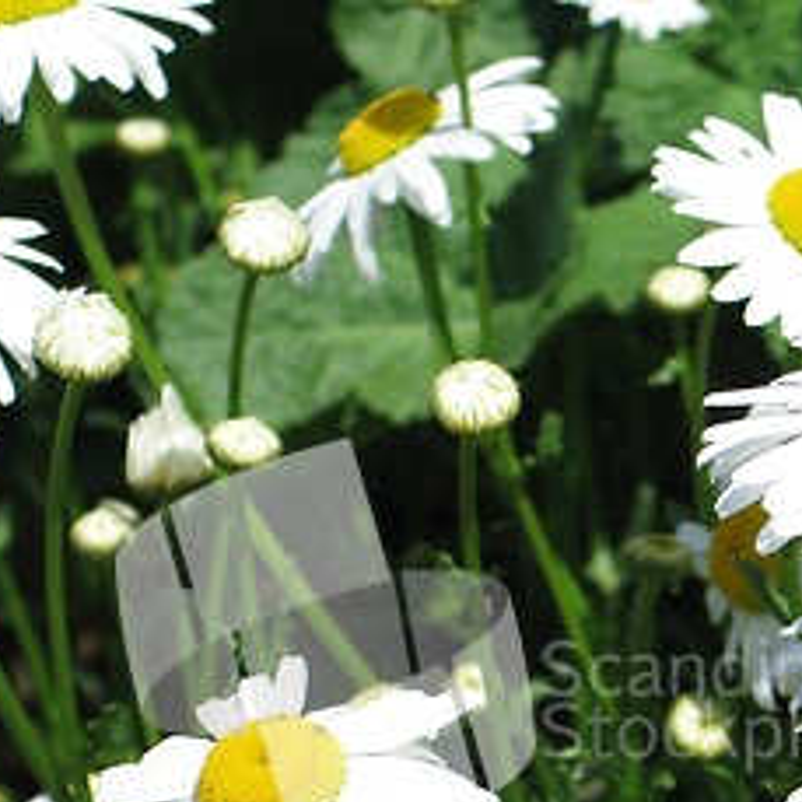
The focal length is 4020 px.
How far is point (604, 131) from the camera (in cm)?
73.0
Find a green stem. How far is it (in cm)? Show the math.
Position in the image: (89, 229)
Edge pixels: (33, 78), (155, 390)
Size in pixels = √((155 − 33)² + (390 − 78)²) = 335 px
Physical size ≈ 4.5 cm
Depth = focal length × physical size ÷ size in pixels = 4020 × 4.5 ÷ 335 = 54.0 cm
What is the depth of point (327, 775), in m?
0.46
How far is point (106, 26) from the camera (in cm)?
55.6
